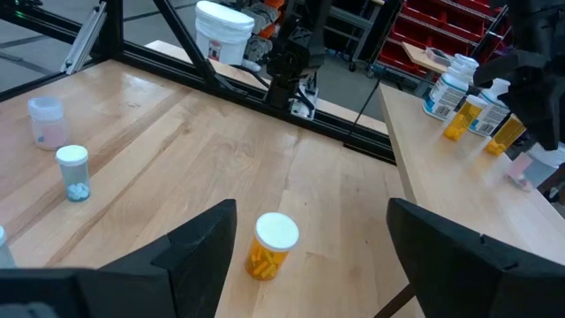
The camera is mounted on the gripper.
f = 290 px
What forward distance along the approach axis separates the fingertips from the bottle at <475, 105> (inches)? 11.0 in
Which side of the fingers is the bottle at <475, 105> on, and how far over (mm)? right 242 mm
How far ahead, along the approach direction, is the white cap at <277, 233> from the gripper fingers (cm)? 14.4 cm
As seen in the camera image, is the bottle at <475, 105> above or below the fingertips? above
